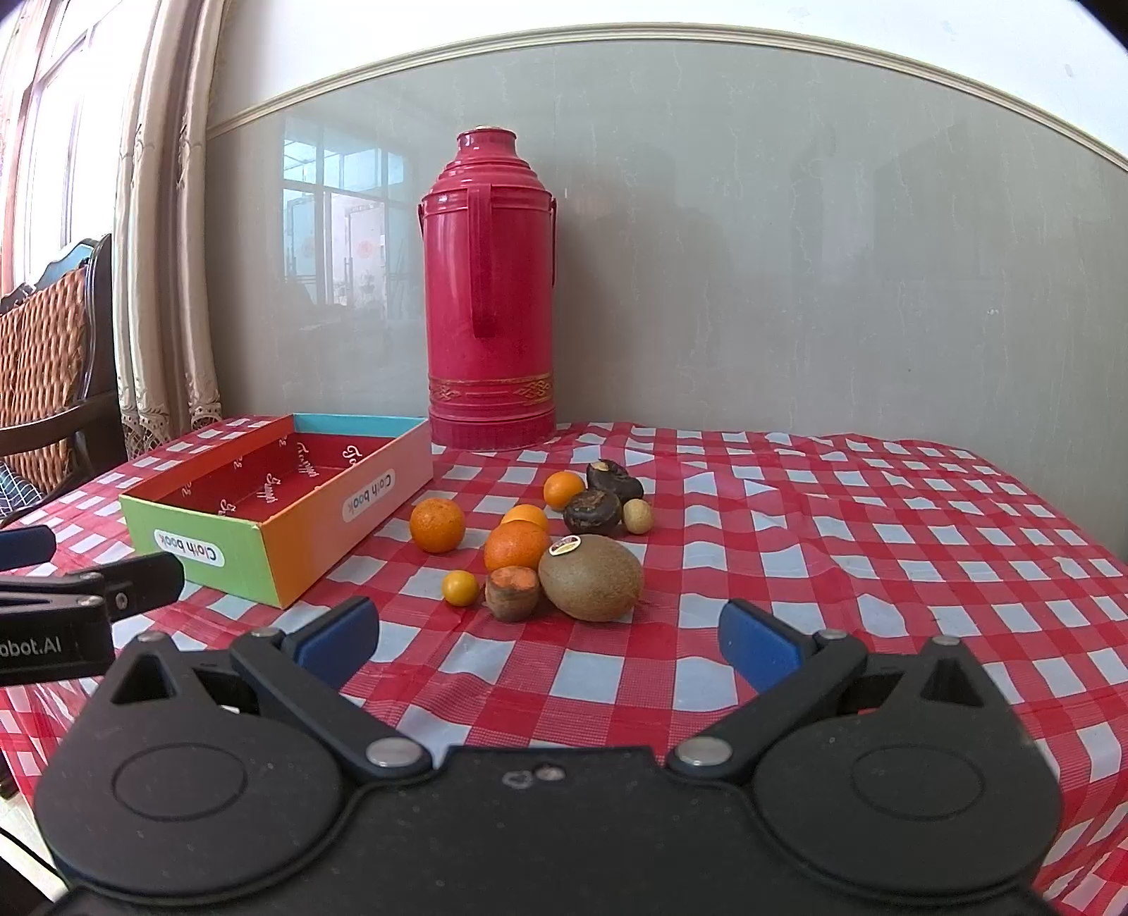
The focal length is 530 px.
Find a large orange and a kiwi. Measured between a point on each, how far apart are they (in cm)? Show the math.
Large orange: at (436, 526), depth ≈ 33.3 cm
Kiwi: at (589, 573), depth ≈ 25.9 cm
Offset across the image ≈ 9.4 cm
Depth offset = 33.3 - 25.9 = 7.4 cm
Straight-line distance = √(offset across the image² + depth offset²) = √(9.4² + 7.4²) = 12.0 cm
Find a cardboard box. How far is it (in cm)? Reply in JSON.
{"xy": [315, 468], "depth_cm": 49.5}
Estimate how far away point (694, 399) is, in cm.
63.5
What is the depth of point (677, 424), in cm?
65.0
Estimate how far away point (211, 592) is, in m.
0.282
